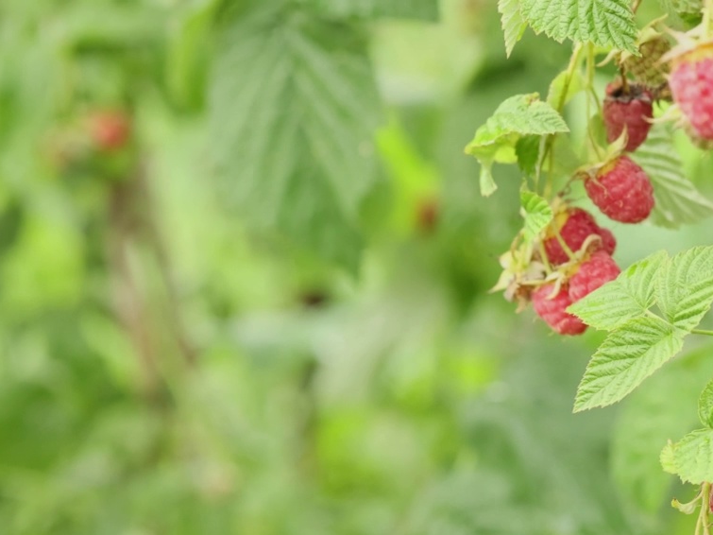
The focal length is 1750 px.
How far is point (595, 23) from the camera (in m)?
0.410
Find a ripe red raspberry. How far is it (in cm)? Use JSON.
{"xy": [708, 97], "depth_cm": 37.9}
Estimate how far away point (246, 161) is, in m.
0.646
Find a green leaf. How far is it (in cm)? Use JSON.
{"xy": [293, 123], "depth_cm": 64.3}
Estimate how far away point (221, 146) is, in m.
0.645
